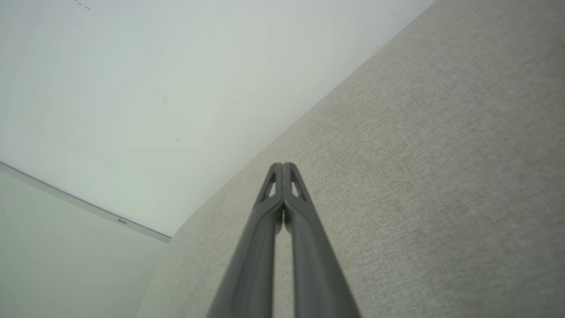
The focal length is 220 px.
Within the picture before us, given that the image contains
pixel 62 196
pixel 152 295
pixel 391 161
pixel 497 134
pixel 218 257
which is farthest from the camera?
pixel 62 196

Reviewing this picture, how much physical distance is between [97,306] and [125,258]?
19.7 centimetres

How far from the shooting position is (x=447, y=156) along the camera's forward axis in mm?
166

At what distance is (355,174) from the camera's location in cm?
22.6

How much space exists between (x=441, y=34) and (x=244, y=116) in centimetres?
48.3

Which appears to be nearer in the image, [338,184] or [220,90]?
[338,184]

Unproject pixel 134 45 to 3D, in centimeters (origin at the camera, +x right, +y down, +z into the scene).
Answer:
(-36.6, -27.6, 52.4)

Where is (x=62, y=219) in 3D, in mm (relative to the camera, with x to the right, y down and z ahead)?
(-892, 254, 840)

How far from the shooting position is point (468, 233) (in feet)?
0.432

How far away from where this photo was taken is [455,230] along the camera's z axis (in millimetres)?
138

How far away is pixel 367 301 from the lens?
0.507 ft

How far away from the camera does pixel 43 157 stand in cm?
76.0

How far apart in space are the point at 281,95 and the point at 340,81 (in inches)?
6.19

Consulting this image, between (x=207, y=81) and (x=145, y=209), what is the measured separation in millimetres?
675

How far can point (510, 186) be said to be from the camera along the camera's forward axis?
0.128 meters

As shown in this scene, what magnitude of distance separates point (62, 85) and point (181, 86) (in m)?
0.362

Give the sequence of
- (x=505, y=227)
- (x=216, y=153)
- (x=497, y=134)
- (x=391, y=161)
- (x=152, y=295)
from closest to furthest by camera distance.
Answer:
(x=505, y=227) → (x=497, y=134) → (x=391, y=161) → (x=152, y=295) → (x=216, y=153)

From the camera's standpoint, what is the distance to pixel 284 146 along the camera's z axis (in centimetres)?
41.5

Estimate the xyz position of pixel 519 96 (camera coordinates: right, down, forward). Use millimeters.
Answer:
(174, -45, 150)

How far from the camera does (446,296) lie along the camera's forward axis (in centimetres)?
12.5

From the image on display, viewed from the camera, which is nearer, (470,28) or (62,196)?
(470,28)

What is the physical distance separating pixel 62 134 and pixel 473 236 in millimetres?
1034

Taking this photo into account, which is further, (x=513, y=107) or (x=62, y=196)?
(x=62, y=196)
